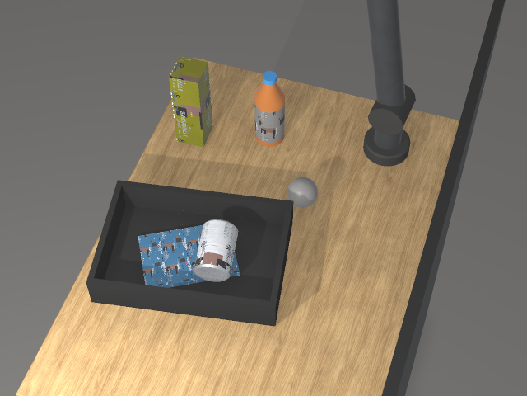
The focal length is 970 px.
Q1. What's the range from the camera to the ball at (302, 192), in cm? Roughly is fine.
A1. about 208 cm

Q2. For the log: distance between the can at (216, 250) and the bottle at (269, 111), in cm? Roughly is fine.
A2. about 36 cm

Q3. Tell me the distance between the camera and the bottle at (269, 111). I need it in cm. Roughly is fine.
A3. about 214 cm

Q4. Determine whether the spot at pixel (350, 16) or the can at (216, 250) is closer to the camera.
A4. the can at (216, 250)

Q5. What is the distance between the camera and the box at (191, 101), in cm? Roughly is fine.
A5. about 212 cm

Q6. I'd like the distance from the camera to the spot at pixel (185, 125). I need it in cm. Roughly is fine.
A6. about 219 cm

